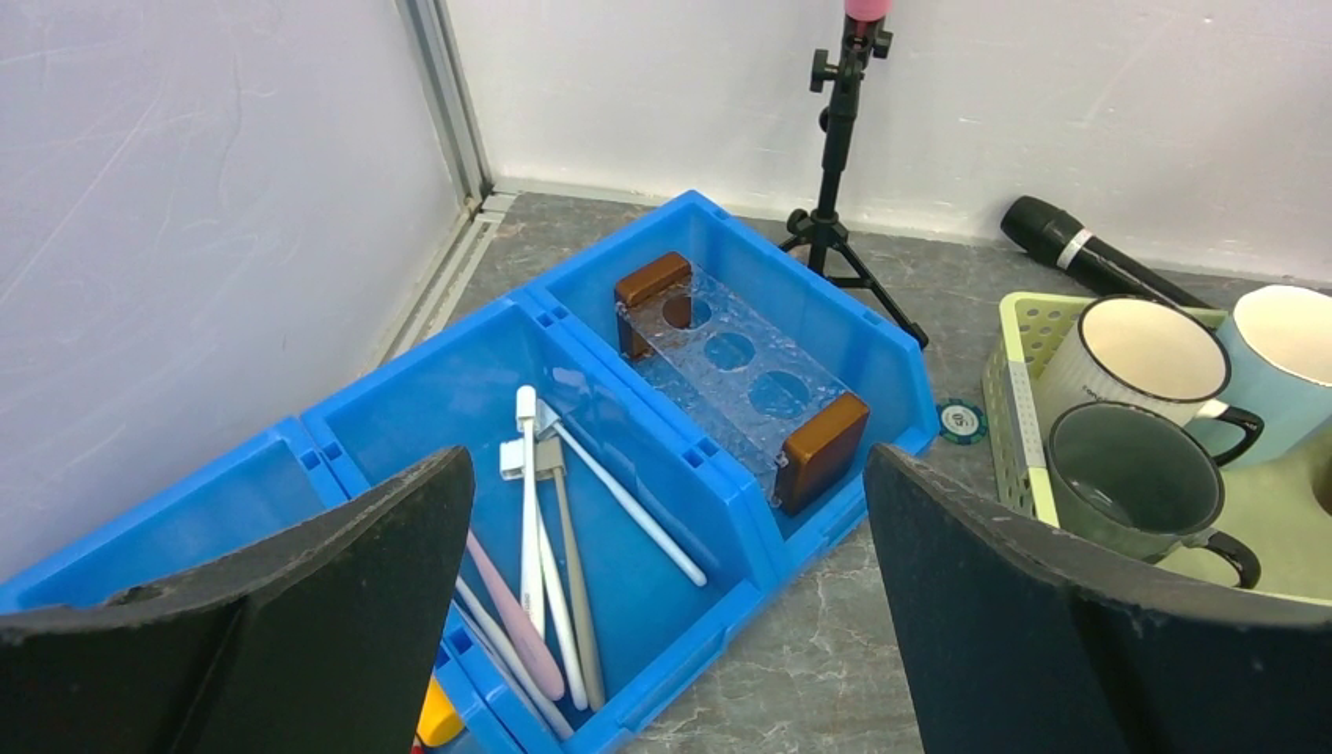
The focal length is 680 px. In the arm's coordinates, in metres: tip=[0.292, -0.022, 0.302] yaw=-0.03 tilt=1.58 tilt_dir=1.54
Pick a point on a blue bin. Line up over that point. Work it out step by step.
Blue bin: pixel (266, 486)
Spot straight below the gripper: (672, 750)
Gap right in the image ~ -0.230 m
Gap up in the image ~ 0.117 m
Image right, in the arm's axes = (cos(yaw), sin(yaw)) = (cos(-0.03), sin(-0.03)) = (1.000, -0.030)
Image up, in the arm's axes = (-sin(yaw), cos(yaw)) = (0.030, 1.000)
Move = gap right * image right + gap up * image up = -0.230 * (1.000, -0.030) + 0.117 * (0.030, 1.000) = (-0.226, 0.124) m
Goal = tip + move = (0.292, -0.022) + (-0.226, 0.124) = (0.066, 0.102) m
Length of the move = sqrt((-0.226)**2 + 0.124**2) = 0.258 m
Lined up already (within 0.02 m)? 0.258 >= 0.02, so no
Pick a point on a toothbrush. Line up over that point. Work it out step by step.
Toothbrush: pixel (534, 600)
Spot straight below the gripper: (672, 750)
Gap right in the image ~ -0.082 m
Gap up in the image ~ 0.079 m
Image right, in the arm's axes = (cos(yaw), sin(yaw)) = (cos(-0.03), sin(-0.03)) = (1.000, -0.030)
Image up, in the arm's axes = (-sin(yaw), cos(yaw)) = (0.030, 1.000)
Move = gap right * image right + gap up * image up = -0.082 * (1.000, -0.030) + 0.079 * (0.030, 1.000) = (-0.080, 0.081) m
Goal = tip + move = (0.292, -0.022) + (-0.080, 0.081) = (0.212, 0.059) m
Length of the move = sqrt((-0.080)**2 + 0.081**2) = 0.114 m
Lined up already (within 0.02 m)? 0.114 >= 0.02, so no
